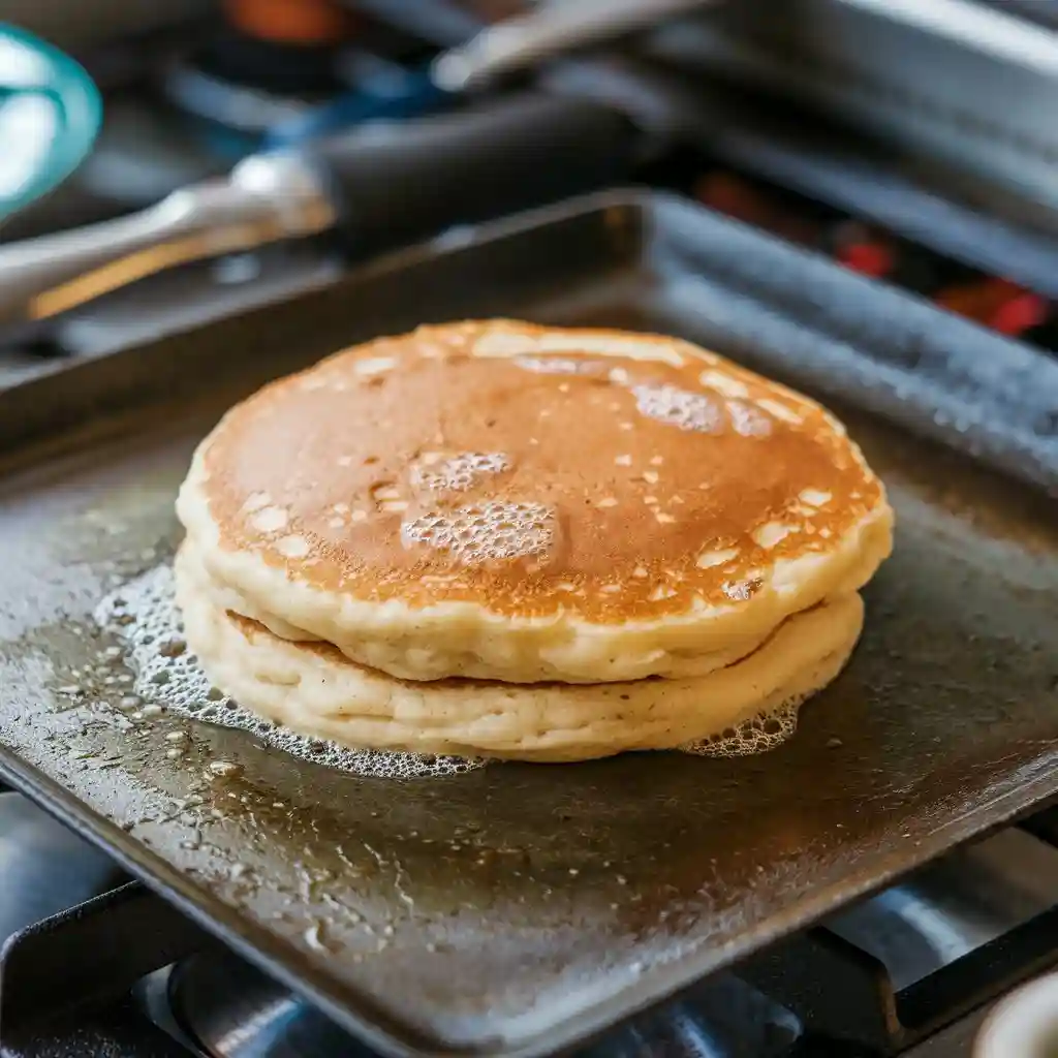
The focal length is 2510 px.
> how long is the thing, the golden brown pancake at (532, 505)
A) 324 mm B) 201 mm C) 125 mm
C
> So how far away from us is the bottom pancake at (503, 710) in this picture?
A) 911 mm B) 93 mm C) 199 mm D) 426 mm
D
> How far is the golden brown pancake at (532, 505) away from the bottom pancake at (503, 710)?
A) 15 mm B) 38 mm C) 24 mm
B
